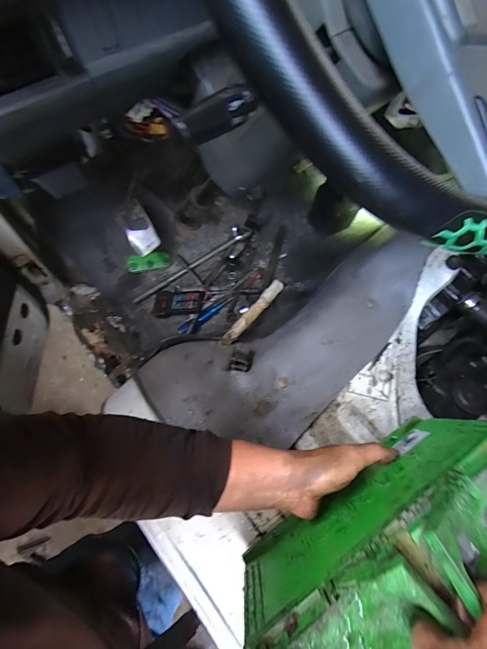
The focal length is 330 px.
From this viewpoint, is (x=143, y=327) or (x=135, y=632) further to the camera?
(x=143, y=327)

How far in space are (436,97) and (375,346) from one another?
1.397ft

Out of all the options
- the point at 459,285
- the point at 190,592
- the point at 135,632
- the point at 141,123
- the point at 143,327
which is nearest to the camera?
the point at 135,632

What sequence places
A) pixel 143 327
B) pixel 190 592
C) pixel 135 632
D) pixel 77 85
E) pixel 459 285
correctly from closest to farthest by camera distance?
pixel 77 85 → pixel 135 632 → pixel 190 592 → pixel 459 285 → pixel 143 327

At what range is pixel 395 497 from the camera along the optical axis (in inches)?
12.68

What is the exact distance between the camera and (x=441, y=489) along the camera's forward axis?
284 millimetres

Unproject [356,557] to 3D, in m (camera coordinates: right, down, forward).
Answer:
(0.093, 0.190, 0.278)

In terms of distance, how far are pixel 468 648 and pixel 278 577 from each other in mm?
172

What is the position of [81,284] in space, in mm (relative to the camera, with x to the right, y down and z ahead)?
(-382, -96, 798)

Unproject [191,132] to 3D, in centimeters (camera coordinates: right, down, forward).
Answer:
(-3.1, -11.6, 19.8)

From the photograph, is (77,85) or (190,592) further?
(190,592)

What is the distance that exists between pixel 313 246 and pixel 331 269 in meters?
0.13

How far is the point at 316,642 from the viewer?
0.25 metres

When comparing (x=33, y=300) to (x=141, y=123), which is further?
(x=33, y=300)

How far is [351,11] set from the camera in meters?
0.24

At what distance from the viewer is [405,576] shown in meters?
0.24

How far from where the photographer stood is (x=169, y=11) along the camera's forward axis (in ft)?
1.04

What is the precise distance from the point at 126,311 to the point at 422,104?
0.74m

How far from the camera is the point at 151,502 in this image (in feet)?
1.12

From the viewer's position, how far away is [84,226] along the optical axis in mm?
767

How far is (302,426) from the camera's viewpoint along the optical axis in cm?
54.0

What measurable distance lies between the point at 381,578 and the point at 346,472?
12.0 cm

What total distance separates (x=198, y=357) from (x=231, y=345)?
87 millimetres
